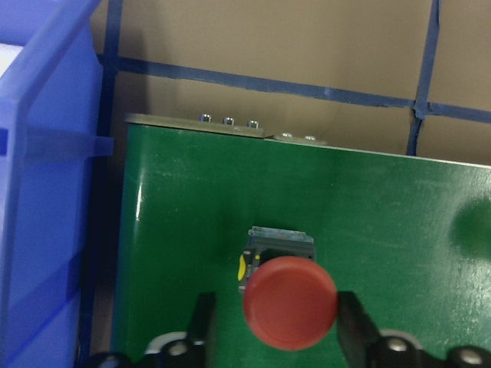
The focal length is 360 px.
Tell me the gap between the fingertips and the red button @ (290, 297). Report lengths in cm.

2.0 centimetres

